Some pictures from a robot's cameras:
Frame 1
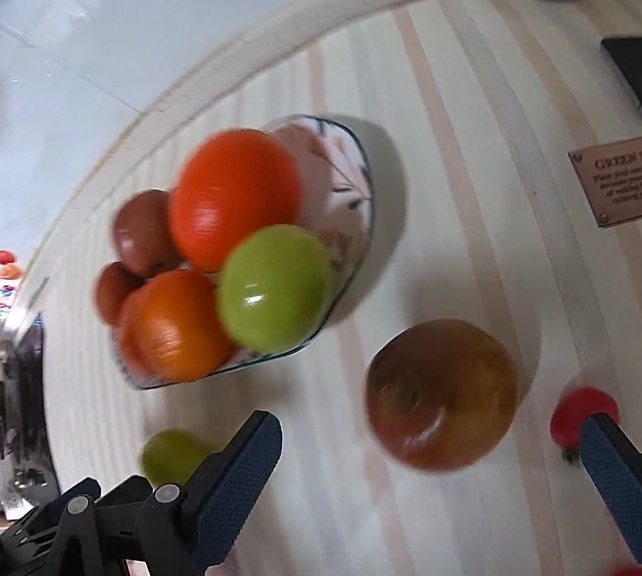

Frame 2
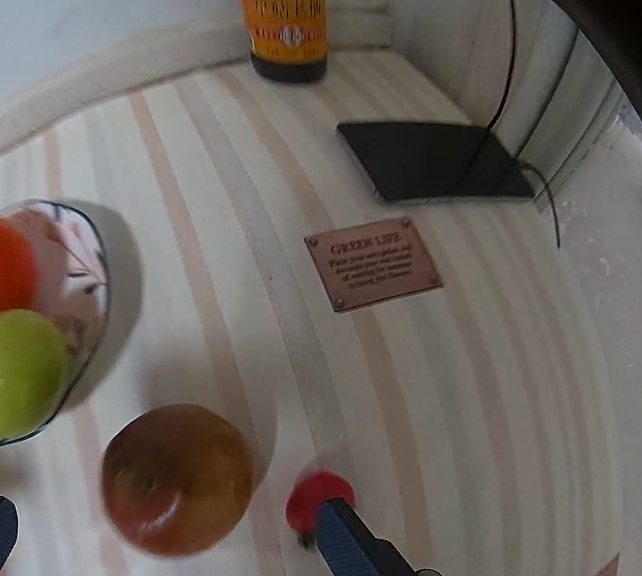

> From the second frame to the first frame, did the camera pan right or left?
Left
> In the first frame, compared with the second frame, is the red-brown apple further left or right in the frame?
Right
